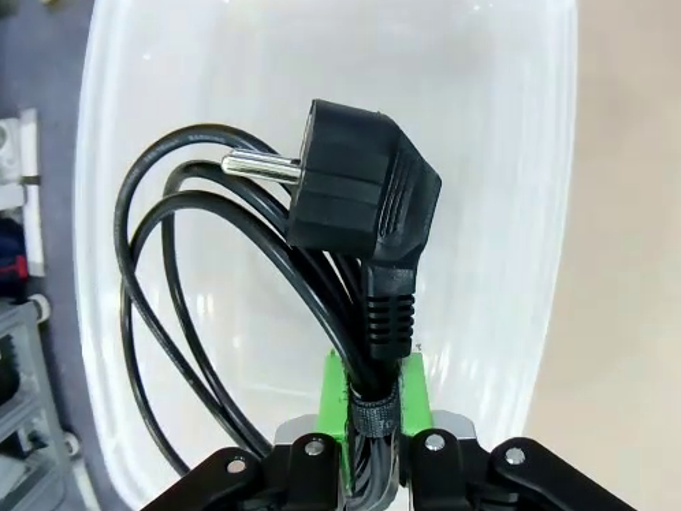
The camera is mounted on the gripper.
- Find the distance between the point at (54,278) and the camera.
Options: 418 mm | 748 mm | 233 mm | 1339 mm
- 1339 mm
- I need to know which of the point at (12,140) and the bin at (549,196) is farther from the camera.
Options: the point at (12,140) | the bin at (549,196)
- the point at (12,140)
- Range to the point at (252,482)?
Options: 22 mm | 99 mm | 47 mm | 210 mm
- 99 mm
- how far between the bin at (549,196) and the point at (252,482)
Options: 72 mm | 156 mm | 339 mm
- 156 mm
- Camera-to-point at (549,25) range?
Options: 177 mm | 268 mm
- 177 mm
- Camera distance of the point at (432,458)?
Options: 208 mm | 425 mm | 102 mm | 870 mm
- 102 mm
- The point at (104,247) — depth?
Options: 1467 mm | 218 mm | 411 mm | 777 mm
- 218 mm
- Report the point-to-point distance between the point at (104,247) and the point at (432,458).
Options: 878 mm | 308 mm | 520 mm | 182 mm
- 182 mm
